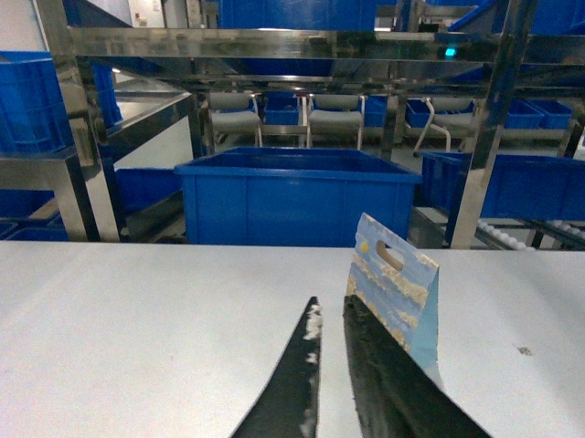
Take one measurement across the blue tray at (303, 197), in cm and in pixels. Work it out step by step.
True span ~ 44.6 cm
Edge pixels: (184, 194), (412, 200)
Apparent span = sqrt((412 - 184)**2 + (200 - 194)**2) = 228 px
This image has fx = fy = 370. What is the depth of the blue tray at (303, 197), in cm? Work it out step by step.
Distance from the camera = focal length * true span / apparent span = 370 * 44.6 / 228 = 72.4 cm
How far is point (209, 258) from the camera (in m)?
0.634
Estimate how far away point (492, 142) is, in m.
0.582
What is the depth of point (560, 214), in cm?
108.8
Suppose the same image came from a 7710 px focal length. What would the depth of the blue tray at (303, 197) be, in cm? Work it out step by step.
Distance from the camera = focal length * true span / apparent span = 7710 * 44.6 / 228 = 1508.2 cm
